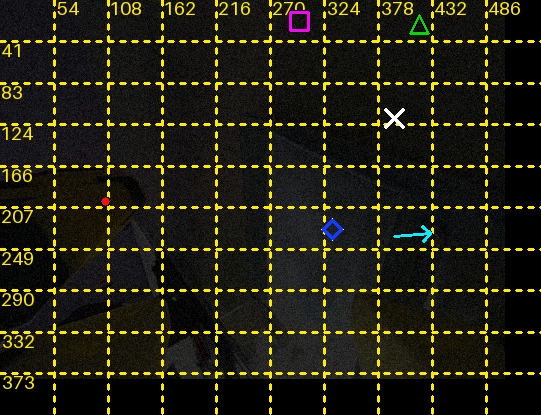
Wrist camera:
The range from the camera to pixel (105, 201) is 6 inches.
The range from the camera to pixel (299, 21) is 4 inches.
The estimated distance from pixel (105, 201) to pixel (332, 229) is 4 inches.
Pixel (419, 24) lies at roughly 3 inches from the camera.
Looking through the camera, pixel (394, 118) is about 3 inches away.
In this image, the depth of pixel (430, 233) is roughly 3 inches.
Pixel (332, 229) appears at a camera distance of 4 inches.
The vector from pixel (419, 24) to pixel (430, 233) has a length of 2 inches.
